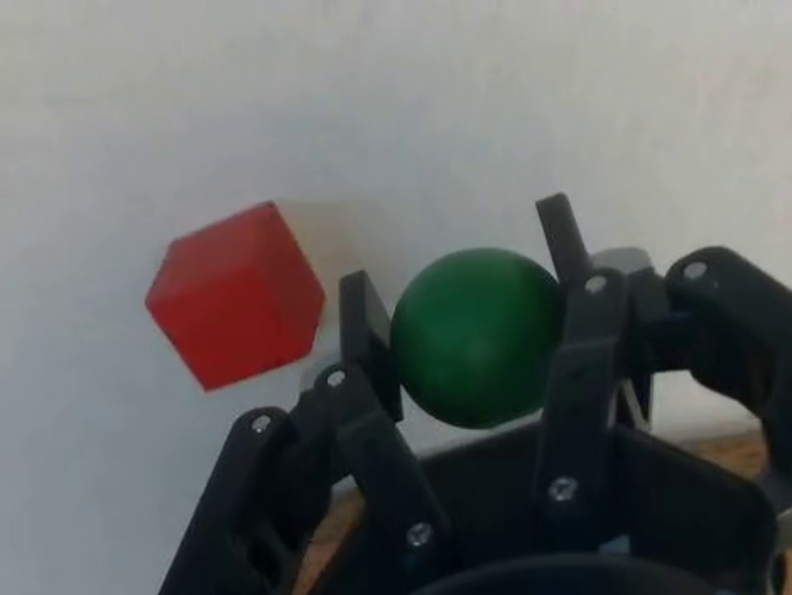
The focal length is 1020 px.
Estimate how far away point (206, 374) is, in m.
0.414
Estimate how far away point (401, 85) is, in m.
0.381
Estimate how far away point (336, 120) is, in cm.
39.3
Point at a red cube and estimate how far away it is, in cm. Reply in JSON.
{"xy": [237, 296], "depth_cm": 38.8}
